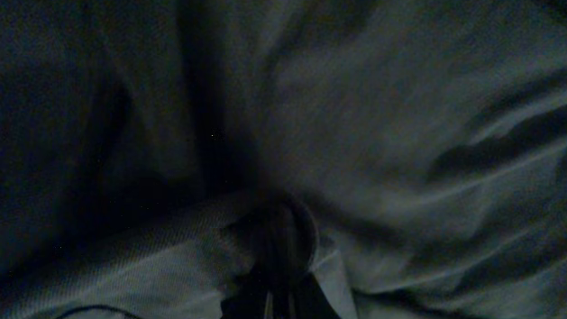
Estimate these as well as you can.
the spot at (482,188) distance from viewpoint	0.20 m.
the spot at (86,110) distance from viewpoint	0.10 m.
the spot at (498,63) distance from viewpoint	0.16 m.
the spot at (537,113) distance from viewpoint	0.18 m.
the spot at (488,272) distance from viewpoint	0.24 m.
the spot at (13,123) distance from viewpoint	0.10 m.
